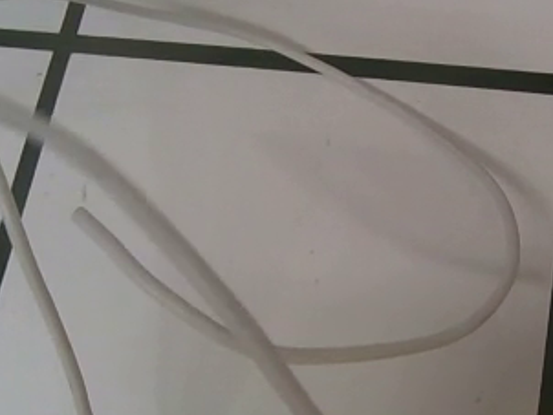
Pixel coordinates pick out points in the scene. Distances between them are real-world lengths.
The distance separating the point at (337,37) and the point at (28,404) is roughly 84 mm.
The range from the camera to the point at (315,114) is 130 mm.
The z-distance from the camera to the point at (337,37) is 133 mm.
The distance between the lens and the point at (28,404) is 129 mm.
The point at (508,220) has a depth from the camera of 115 mm.
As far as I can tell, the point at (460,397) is 109 mm from the camera.
